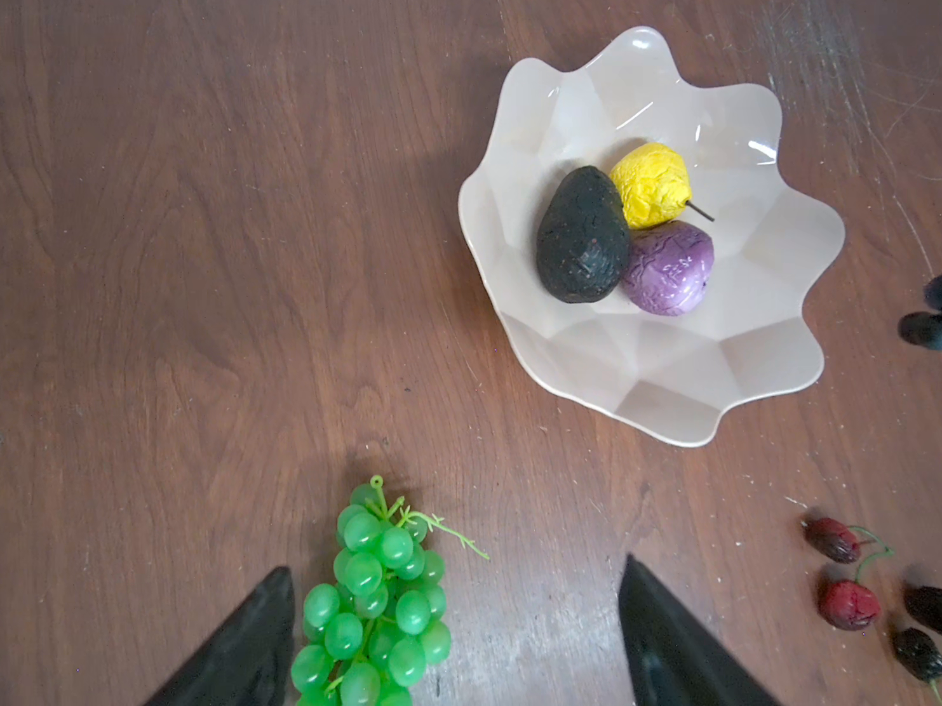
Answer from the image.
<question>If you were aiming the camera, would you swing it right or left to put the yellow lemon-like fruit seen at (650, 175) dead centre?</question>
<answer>right</answer>
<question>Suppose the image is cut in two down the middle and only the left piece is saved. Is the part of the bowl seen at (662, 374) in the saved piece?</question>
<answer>no</answer>
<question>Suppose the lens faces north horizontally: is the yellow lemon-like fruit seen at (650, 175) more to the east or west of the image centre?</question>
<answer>east</answer>
